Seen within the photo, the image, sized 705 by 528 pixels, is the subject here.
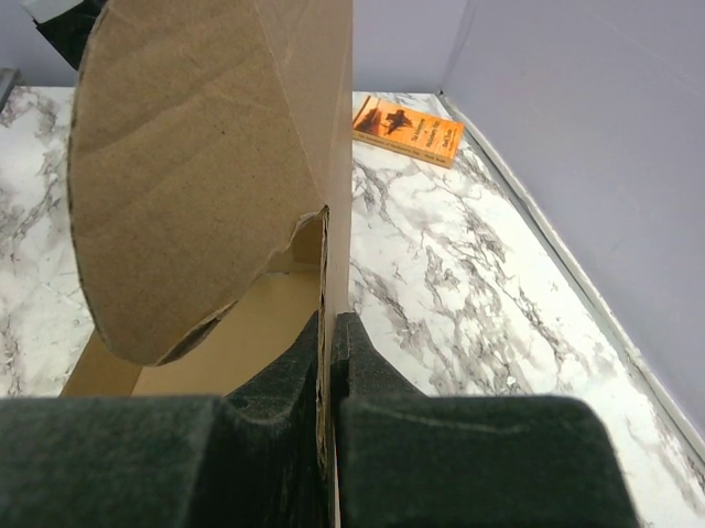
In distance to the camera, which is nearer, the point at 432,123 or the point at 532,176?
the point at 532,176

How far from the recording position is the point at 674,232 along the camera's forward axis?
45.3 cm

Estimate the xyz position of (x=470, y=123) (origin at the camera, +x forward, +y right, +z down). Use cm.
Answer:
(79.1, 21.3, -26.1)

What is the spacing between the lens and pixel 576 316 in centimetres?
51.2

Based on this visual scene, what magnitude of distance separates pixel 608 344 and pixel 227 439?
551 millimetres

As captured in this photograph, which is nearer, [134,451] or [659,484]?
[134,451]

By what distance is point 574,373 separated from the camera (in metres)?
0.46

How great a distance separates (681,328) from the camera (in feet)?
1.49

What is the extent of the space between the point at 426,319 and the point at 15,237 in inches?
17.98

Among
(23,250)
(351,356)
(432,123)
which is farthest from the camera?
(432,123)

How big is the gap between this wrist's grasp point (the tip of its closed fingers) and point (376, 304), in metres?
0.33

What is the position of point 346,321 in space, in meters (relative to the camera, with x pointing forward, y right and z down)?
(0.131, -0.002, 0.017)

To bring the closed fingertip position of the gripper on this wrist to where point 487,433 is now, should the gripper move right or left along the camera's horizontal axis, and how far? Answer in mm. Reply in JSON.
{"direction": "right", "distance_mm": 17}

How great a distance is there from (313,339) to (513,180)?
25.29 inches

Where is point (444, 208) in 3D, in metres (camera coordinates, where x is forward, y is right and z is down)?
(0.610, 0.126, -0.081)

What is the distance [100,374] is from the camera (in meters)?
0.33

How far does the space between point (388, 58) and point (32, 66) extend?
1.962ft

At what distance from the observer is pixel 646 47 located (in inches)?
18.40

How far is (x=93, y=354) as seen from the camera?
32.4 centimetres

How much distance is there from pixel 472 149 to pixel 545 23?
20.4 cm

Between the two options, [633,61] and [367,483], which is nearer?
[367,483]

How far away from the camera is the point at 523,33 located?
0.65 m

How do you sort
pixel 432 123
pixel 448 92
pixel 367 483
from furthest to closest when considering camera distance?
pixel 448 92 > pixel 432 123 > pixel 367 483

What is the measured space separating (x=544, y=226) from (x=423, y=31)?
1.443ft

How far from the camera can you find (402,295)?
493mm

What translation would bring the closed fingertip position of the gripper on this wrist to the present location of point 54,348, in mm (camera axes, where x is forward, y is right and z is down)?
(242, -267, 57)

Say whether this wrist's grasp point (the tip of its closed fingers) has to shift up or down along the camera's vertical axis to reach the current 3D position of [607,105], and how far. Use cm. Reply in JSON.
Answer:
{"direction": "up", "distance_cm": 21.4}
